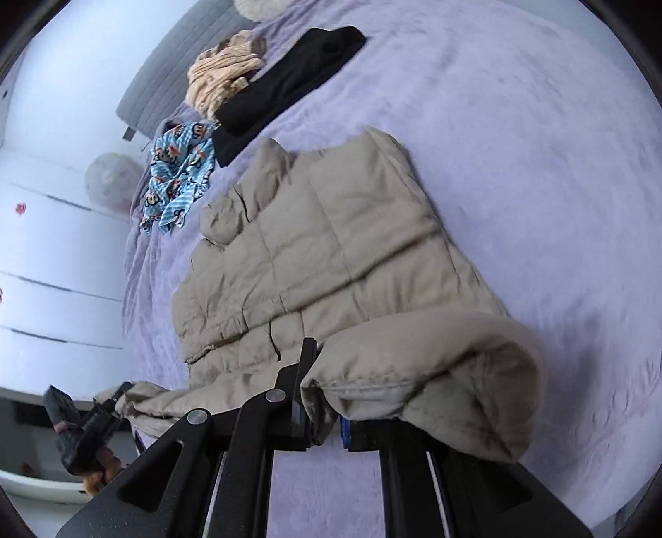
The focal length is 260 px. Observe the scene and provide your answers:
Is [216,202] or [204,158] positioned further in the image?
[204,158]

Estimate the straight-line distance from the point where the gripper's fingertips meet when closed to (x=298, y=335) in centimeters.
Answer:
18.1

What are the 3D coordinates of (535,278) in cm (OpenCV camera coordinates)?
(19.2, -0.3, 17.4)

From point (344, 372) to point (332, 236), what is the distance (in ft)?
0.718

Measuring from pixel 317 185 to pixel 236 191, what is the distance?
0.603 ft

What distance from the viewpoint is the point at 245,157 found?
1.657 feet

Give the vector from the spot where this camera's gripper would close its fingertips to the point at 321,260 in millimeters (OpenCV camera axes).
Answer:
(-6, -59, 149)

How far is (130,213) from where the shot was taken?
41.09 inches

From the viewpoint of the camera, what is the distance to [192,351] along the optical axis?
0.426 m

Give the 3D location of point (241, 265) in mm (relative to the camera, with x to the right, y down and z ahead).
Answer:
(-125, -24, 362)

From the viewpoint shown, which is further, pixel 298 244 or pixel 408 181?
pixel 298 244

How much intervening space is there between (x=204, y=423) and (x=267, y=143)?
1.325 ft

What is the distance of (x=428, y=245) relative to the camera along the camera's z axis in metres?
0.221

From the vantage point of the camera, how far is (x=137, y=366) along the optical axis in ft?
2.304

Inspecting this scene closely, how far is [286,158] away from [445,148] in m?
0.241

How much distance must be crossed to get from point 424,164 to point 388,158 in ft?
0.150

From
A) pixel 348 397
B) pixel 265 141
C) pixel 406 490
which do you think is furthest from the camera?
pixel 265 141

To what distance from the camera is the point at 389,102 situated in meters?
0.315

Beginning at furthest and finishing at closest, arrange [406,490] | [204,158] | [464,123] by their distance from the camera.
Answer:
[204,158], [464,123], [406,490]

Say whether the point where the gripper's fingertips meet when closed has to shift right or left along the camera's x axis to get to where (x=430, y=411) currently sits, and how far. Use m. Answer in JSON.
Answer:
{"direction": "right", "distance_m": 0.028}

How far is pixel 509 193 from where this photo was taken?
200 mm

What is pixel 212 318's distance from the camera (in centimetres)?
40.2

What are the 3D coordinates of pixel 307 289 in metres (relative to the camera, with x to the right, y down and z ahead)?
(-0.021, 0.010, 0.287)

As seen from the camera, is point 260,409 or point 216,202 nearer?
point 260,409

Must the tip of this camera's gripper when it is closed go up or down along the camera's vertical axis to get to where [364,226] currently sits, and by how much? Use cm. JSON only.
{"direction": "up", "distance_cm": 9.4}

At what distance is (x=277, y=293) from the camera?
0.315 meters

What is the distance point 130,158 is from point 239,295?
7.218ft
